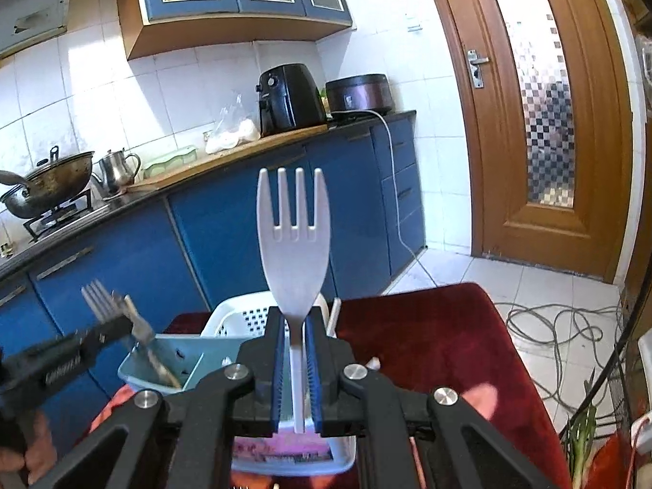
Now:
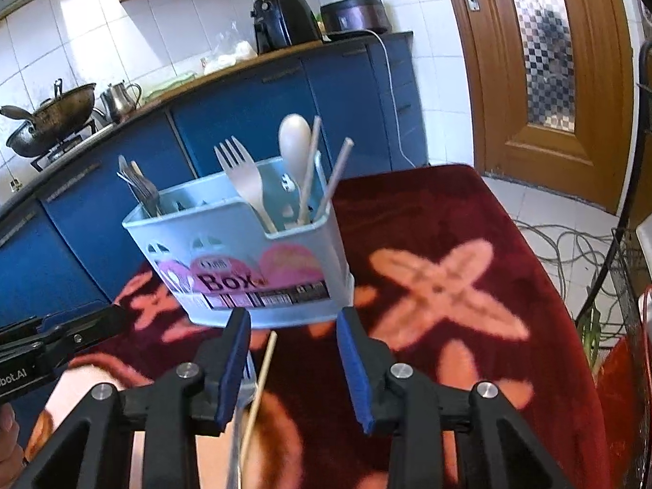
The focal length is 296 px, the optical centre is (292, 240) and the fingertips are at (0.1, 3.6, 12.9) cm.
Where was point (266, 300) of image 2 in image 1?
[270, 458]
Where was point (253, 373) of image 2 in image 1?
out of view
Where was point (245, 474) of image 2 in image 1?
out of view
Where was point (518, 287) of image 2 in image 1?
[517, 435]
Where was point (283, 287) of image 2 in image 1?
[288, 454]
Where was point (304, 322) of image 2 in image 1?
[306, 473]
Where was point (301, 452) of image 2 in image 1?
out of view
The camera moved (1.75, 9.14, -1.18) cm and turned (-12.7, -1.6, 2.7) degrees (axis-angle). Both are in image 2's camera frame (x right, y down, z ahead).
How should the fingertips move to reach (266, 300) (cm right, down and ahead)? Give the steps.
Match in image 1: (270, 458)
Lens distortion: too large to triangulate
Depth by eye ~ 26.4 cm
Right of the camera = (x - centre x) * depth / focal length = (266 - 292) * 26.4 / 296 = -2.3 cm
Down from the camera = (y - centre y) * depth / focal length = (300 - 240) * 26.4 / 296 = 5.4 cm
From the fingertips = (right, down, depth) - fingertips = (-2.3, 5.4, 26.4) - (0.1, 3.6, 12.9) = (-2.4, 1.8, 13.5) cm
Would the fingertips close on that exact spot? no
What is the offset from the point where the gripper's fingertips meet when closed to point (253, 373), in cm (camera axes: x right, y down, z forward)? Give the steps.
Match in image 1: out of view, so can't triangulate
Depth by eye ~ 23.0 cm
Right of the camera ~ -3.2 cm
Down from the camera ~ 11.2 cm
From the fingertips = (right, down, depth) - fingertips = (-3.2, 11.2, 23.0) - (0.1, 3.6, 12.9) = (-3.3, 7.6, 10.1) cm
Would the fingertips close on that exact spot? no
